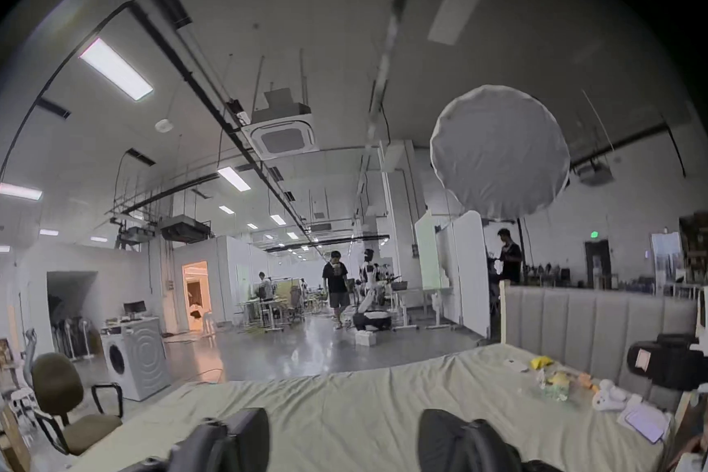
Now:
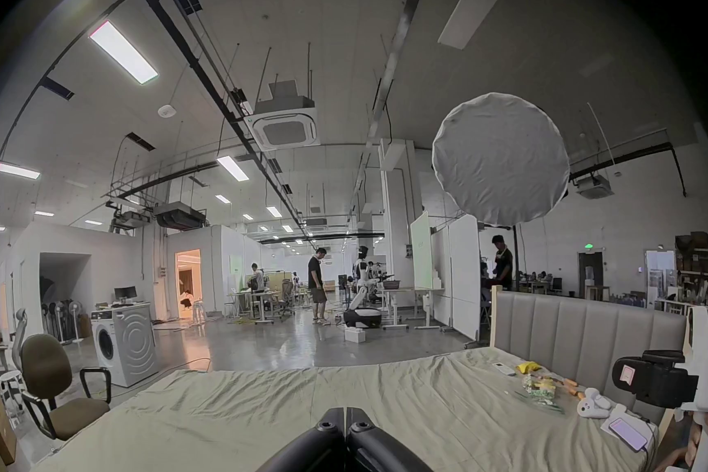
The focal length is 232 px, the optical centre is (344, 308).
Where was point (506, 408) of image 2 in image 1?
[520, 406]
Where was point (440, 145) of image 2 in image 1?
[437, 143]
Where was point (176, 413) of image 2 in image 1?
[187, 426]
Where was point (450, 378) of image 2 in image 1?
[462, 378]
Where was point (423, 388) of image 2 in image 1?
[434, 389]
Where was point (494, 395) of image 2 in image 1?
[507, 393]
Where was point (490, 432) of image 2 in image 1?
[504, 431]
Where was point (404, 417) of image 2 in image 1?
[416, 420]
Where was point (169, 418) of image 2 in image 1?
[180, 430]
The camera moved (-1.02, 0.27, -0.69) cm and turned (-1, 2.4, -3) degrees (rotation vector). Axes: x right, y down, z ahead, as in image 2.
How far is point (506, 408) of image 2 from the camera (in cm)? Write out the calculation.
Match in image 1: (520, 406)
Lens distortion: too large to triangulate
Estimated depth: about 59.2 cm
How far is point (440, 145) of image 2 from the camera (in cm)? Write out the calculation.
Match in image 1: (437, 143)
Lens distortion: too large to triangulate
Estimated depth: about 92.8 cm
